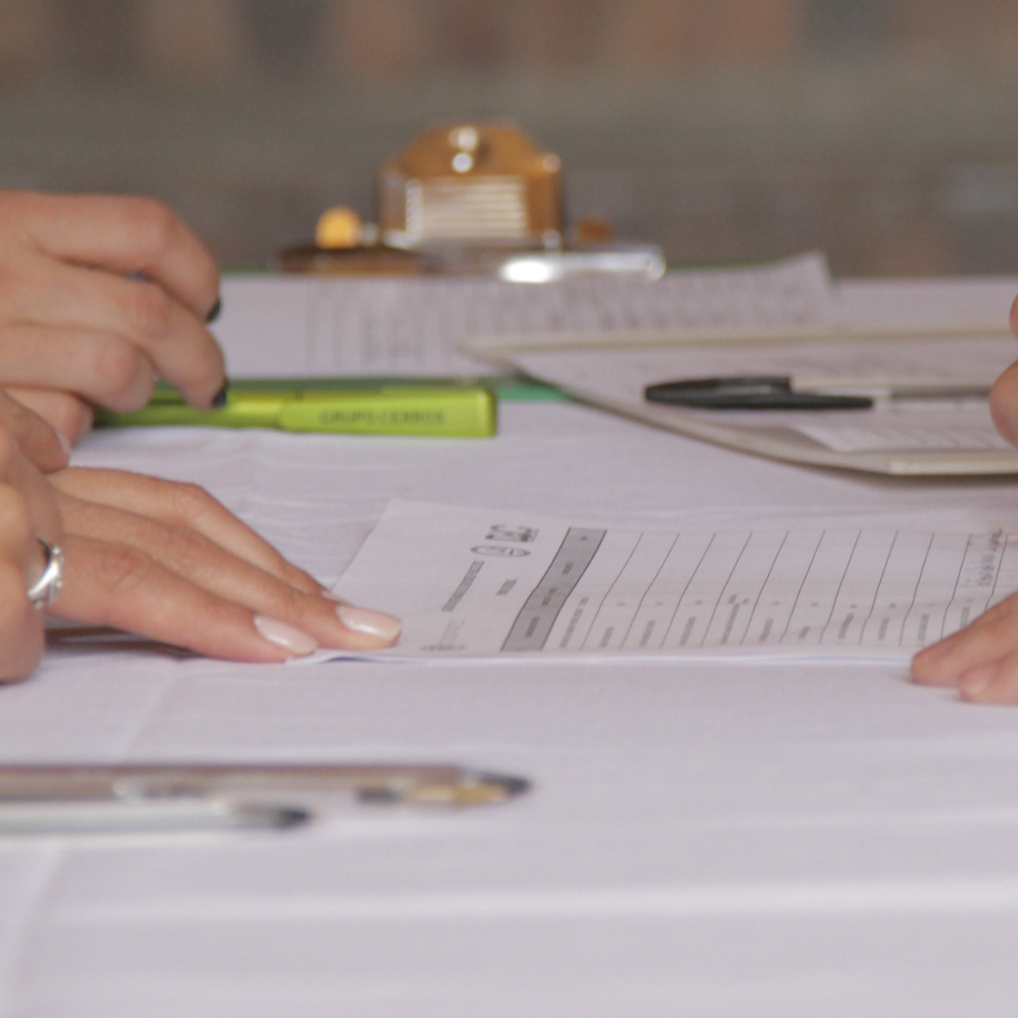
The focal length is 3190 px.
How far should the jaws open to grab the green highlighter near (327, 413) (inches)?
approximately 0.5 in

what's the real distance the white paper form near (683, 587) to the green highlighter near (327, 413)
In inches, please.
approximately 9.4 in

Checking: how far is the white paper form near (683, 587) from my camera right now (inches)?
approximately 33.3 in

